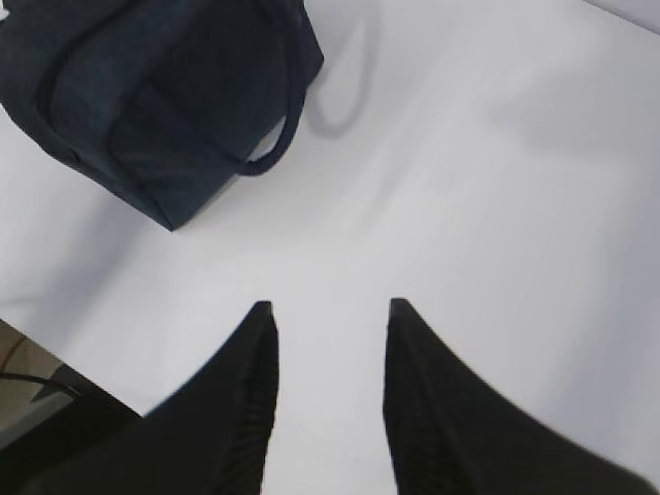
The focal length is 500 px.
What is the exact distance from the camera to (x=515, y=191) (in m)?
0.488

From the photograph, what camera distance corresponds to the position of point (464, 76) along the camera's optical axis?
52.0cm

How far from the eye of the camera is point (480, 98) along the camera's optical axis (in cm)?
51.3

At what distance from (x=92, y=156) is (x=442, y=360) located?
329 mm

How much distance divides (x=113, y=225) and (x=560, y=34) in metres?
0.489

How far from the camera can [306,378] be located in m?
0.449

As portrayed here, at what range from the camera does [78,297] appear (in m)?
0.472

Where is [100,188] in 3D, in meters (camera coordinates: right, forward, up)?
(-0.227, 0.499, 0.040)

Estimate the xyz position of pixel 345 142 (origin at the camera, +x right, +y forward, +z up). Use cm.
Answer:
(1.4, 50.5, 8.6)

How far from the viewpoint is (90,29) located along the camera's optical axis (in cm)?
32.7

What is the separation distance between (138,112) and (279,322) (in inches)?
8.73

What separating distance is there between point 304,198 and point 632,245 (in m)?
0.308

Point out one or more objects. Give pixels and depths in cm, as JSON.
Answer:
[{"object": "lunch bag", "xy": [156, 93], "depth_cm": 33.1}]

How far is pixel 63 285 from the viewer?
0.475 metres

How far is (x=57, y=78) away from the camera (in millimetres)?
327
